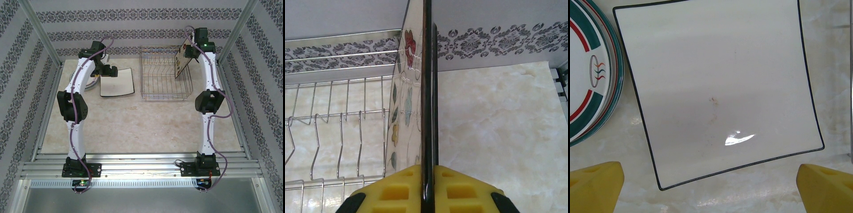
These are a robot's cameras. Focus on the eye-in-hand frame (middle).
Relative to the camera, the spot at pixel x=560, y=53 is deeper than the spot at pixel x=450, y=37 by 2.3 inches.
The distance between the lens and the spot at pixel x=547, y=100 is 12.3 inches.
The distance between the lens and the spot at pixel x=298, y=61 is 10.6 inches.
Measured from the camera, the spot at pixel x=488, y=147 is 11.4 inches away.
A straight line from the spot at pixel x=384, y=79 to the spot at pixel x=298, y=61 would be 5.3 inches long.
